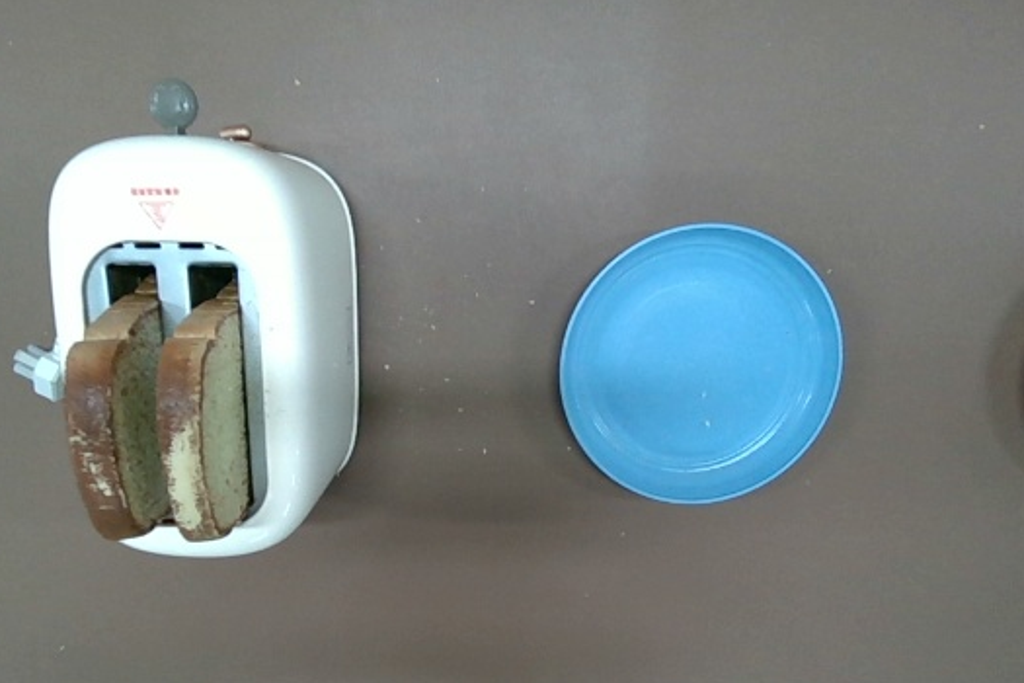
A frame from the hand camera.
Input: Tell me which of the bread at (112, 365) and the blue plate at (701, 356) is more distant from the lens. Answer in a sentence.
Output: Ranking the bread at (112, 365) and the blue plate at (701, 356) by depth, the farther comes out as the blue plate.
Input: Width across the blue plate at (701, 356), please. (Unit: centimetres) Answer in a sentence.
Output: The blue plate at (701, 356) measures 20 cm across.
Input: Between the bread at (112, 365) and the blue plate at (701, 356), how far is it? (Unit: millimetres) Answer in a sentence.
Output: In the real scene, the blue plate at (701, 356) and the bread at (112, 365) are separated by 389 mm, point to point.
